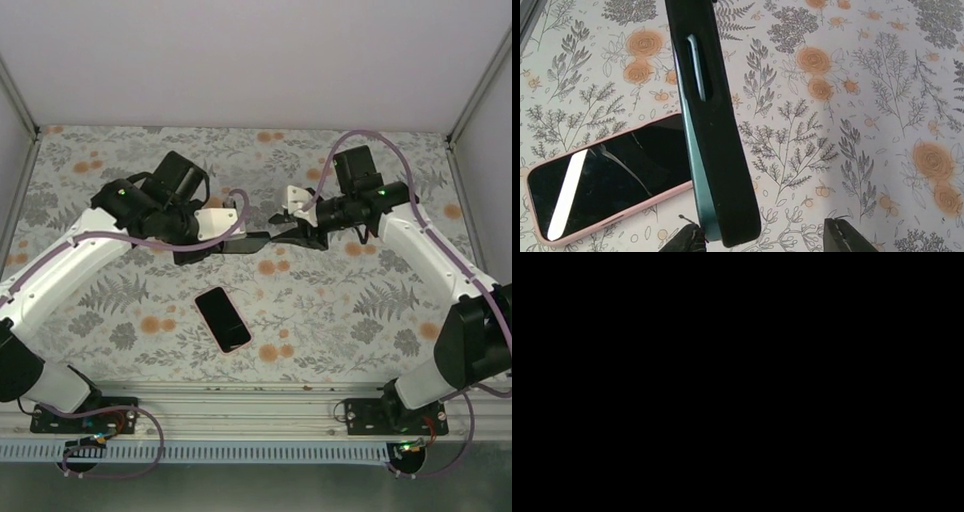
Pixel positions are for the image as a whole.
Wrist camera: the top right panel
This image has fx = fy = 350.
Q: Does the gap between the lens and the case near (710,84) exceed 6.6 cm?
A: yep
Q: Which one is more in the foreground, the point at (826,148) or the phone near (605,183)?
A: phone near (605,183)
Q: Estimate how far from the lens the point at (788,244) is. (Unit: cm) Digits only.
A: 30.2
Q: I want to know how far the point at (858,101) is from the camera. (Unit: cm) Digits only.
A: 38.2
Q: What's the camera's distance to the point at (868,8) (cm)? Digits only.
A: 45.9
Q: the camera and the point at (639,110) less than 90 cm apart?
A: yep
